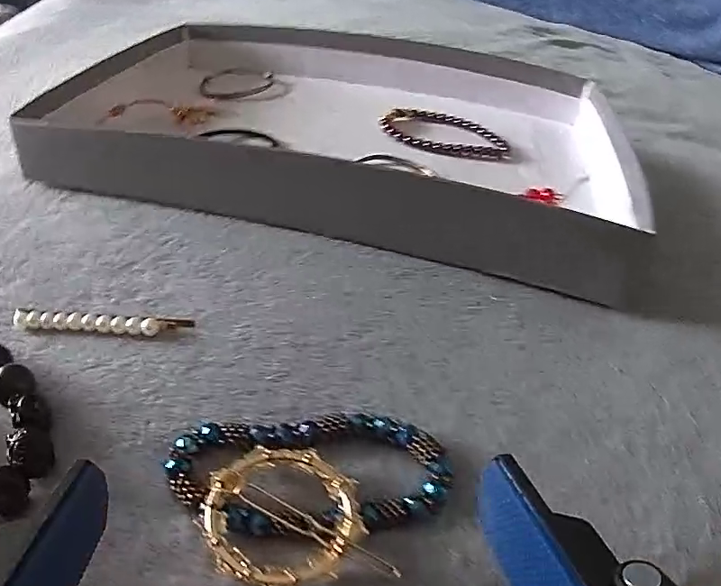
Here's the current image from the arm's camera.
farther target (pixel (x=385, y=316), pixel (x=94, y=46)): Pixel (x=94, y=46)
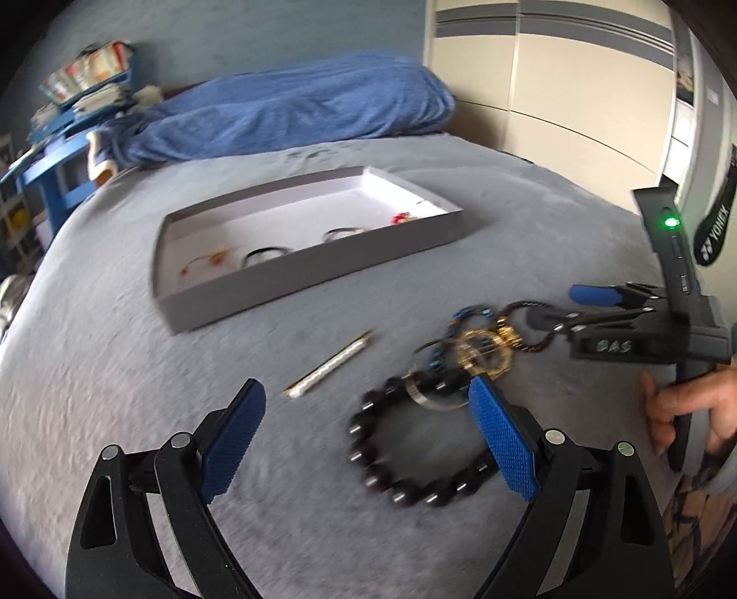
farther target (pixel (x=391, y=361), pixel (x=441, y=440)): Pixel (x=391, y=361)
